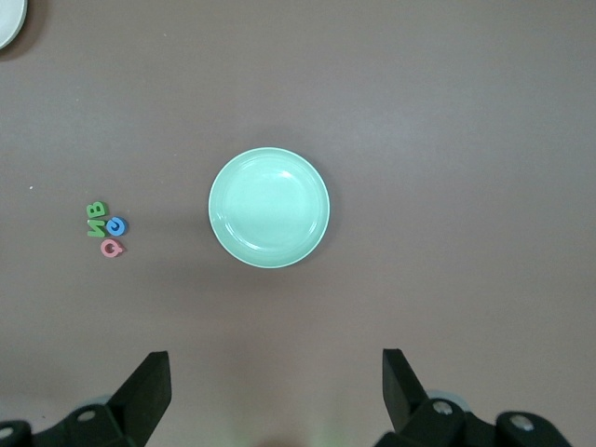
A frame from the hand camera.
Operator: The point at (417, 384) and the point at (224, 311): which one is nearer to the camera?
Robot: point at (417, 384)
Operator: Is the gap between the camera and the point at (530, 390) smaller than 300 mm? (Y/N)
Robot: N
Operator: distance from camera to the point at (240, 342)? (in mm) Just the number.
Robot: 654
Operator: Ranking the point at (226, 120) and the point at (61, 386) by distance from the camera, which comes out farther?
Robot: point at (61, 386)
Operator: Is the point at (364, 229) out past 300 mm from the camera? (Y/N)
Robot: Y
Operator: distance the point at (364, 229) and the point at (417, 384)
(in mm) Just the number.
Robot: 499
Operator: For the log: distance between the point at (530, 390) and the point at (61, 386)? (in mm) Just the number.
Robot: 874
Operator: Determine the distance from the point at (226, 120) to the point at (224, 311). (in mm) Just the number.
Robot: 332
